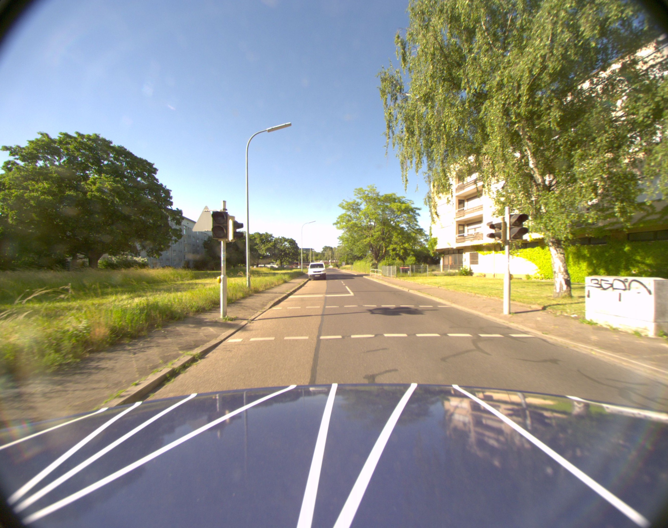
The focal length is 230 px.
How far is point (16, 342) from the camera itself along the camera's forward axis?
3.71 meters

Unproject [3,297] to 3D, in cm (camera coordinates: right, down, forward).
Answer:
(-1266, 116, 894)

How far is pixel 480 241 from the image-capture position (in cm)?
2278

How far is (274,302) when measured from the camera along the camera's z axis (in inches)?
413

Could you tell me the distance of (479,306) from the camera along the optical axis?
9051 millimetres

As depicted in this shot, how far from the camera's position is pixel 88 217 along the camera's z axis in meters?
21.4

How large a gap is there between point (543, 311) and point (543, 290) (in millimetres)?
6426

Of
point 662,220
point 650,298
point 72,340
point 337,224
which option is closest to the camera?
point 72,340

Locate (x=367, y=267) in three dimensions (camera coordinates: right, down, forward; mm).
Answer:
(5540, 256, 40561)

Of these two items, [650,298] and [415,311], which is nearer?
[650,298]

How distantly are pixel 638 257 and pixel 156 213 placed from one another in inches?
1554

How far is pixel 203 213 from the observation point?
6641 mm

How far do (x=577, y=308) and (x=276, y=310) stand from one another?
10114 mm

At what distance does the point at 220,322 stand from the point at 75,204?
83.2 ft

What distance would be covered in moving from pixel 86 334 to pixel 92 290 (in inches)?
430

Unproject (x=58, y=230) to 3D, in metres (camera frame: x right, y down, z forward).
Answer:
(-26.01, -3.34, 22.00)

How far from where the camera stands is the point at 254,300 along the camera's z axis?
10.6 m

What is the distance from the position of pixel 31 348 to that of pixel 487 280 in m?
24.3

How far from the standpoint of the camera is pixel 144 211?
24612 millimetres

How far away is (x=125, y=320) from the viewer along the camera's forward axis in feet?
17.7

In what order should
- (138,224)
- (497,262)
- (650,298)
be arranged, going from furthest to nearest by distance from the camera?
1. (138,224)
2. (497,262)
3. (650,298)

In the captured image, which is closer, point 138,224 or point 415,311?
point 415,311

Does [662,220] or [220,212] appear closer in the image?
[220,212]
